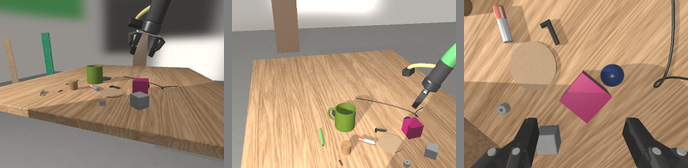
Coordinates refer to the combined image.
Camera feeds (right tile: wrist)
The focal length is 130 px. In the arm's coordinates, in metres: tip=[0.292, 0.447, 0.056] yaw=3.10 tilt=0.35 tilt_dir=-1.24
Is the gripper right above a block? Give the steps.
Block: at (585, 96)
Going straight down, the gripper lands at: (583, 96)
Gap right in the image ≈ 0.004 m
Gap up in the image ≈ -0.001 m
Image right, in the arm's axes = (cos(yaw), sin(yaw)) = (cos(3.10), sin(3.10)) = (-0.999, 0.042)
Image up, in the arm's axes = (-sin(yaw), cos(yaw)) = (-0.042, -0.999)
Move = gap right × image right + gap up × image up = 0.004 × (-0.999, 0.042) + (-0.001) × (-0.042, -0.999) = (-0.004, 0.001) m
New position = tip + move = (0.292, 0.447) + (-0.004, 0.001) = (0.288, 0.448) m
Distance to move = √((-0.004)² + 0.001²) = 0.004 m
Lined up (within 0.02 m)? 0.004 < 0.02, so yes
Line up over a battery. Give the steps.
Battery: at (503, 23)
Going straight down, the gripper lands at: (583, 96)
Gap right in the image ≈ -0.151 m
Gap up in the image ≈ 0.122 m
Image right, in the arm's axes = (cos(yaw), sin(yaw)) = (cos(3.10), sin(3.10)) = (-0.999, 0.042)
Image up, in the arm's axes = (-sin(yaw), cos(yaw)) = (-0.042, -0.999)
Move = gap right × image right + gap up × image up = -0.151 × (-0.999, 0.042) + 0.122 × (-0.042, -0.999) = (0.146, -0.128) m
New position = tip + move = (0.292, 0.447) + (0.146, -0.128) = (0.438, 0.319) m
Distance to move = √(0.146² + (-0.128)²) = 0.194 m
Lined up before the move (within 0.02 m)? 0.194 ≥ 0.02, so no
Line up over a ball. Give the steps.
Ball: at (612, 75)
Going straight down, the gripper lands at: (583, 96)
Gap right in the image ≈ 0.046 m
Gap up in the image ≈ 0.031 m
Image right, in the arm's axes = (cos(yaw), sin(yaw)) = (cos(3.10), sin(3.10)) = (-0.999, 0.042)
Image up, in the arm's axes = (-sin(yaw), cos(yaw)) = (-0.042, -0.999)
Move = gap right × image right + gap up × image up = 0.046 × (-0.999, 0.042) + 0.031 × (-0.042, -0.999) = (-0.047, -0.029) m
New position = tip + move = (0.292, 0.447) + (-0.047, -0.029) = (0.245, 0.418) m
Distance to move = √((-0.047)² + (-0.029)²) = 0.055 m
Lined up before the move (within 0.02 m)? 0.055 ≥ 0.02, so no
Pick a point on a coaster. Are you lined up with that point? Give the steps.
Coaster: at (533, 65)
Going straight down, the gripper lands at: (583, 96)
Gap right in the image ≈ -0.102 m
Gap up in the image ≈ 0.045 m
Image right, in the arm's axes = (cos(yaw), sin(yaw)) = (cos(3.10), sin(3.10)) = (-0.999, 0.042)
Image up, in the arm's axes = (-sin(yaw), cos(yaw)) = (-0.042, -0.999)
Move = gap right × image right + gap up × image up = -0.102 × (-0.999, 0.042) + 0.045 × (-0.042, -0.999) = (0.100, -0.049) m
New position = tip + move = (0.292, 0.447) + (0.100, -0.049) = (0.392, 0.398) m
Distance to move = √(0.100² + (-0.049)²) = 0.111 m
Lined up (within 0.02 m)? 0.111 ≥ 0.02, so no
